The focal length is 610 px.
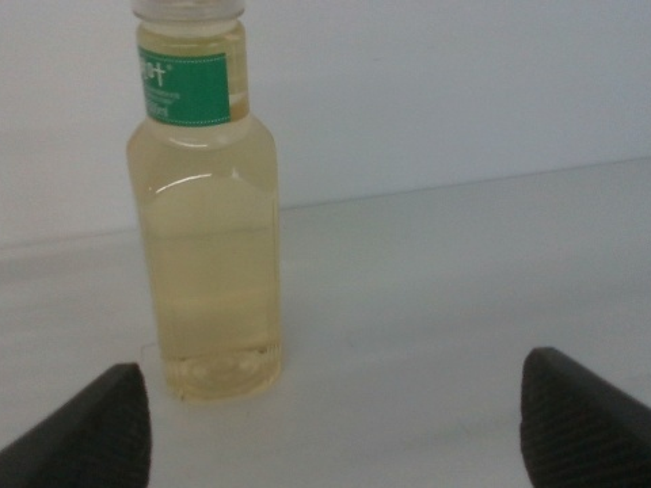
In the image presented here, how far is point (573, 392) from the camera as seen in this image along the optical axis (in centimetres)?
9.8

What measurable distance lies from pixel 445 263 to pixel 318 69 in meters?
0.164

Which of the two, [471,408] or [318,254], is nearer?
[471,408]

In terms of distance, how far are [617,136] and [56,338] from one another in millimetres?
471

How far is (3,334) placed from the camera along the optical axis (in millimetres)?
371

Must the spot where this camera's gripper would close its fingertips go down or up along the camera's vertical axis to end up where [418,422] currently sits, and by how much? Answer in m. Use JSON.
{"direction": "down", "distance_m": 0.063}

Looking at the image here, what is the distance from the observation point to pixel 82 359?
1.166ft

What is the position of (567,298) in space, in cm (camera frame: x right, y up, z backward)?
(16.2, -3.7, -41.6)

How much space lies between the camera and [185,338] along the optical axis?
30.2 cm

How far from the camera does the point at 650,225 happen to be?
49.2cm

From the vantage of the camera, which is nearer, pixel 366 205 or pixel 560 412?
pixel 560 412

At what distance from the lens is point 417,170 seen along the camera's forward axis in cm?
49.6

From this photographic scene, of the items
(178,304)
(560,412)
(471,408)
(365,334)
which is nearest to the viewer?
(560,412)

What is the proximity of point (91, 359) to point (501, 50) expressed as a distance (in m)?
0.353

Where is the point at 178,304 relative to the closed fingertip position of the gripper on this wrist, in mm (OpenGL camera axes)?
(-72, 3, -170)

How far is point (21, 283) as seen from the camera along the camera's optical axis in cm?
41.4

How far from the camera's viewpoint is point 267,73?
412mm

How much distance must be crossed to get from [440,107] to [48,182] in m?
0.285

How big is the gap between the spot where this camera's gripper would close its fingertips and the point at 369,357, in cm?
25.1

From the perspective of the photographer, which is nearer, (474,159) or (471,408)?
(471,408)

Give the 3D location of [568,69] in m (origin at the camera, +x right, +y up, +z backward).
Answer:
(0.189, 0.136, -0.483)

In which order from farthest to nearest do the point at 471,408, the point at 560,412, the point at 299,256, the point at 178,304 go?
the point at 299,256, the point at 471,408, the point at 178,304, the point at 560,412

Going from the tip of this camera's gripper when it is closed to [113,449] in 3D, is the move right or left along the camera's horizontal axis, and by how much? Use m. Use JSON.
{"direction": "left", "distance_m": 0.037}

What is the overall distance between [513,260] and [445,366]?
0.417ft

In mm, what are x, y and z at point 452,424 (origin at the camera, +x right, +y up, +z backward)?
(67, -95, -325)

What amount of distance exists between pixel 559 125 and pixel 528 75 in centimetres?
6.1

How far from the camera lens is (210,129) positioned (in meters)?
0.241
